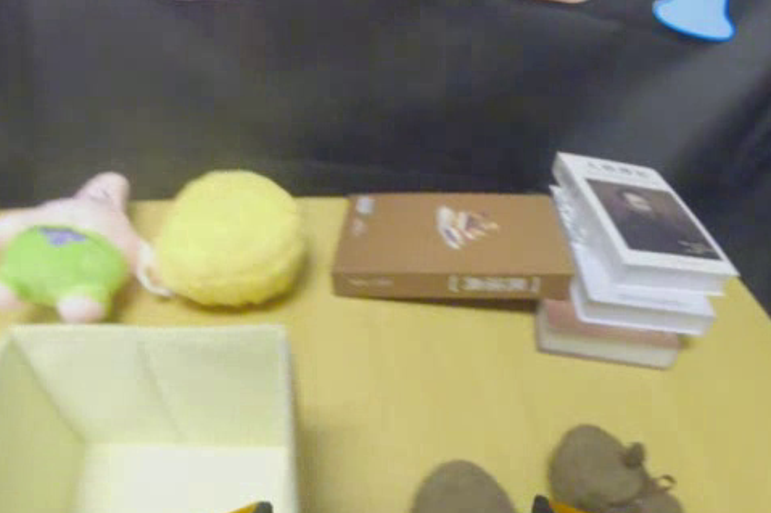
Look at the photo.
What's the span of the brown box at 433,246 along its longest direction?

10.2 inches

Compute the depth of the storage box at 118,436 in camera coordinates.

14.3 inches

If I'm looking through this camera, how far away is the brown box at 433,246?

22.6 inches

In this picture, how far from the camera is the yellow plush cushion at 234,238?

19.0 inches

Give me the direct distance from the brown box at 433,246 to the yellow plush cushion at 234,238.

8.5 inches

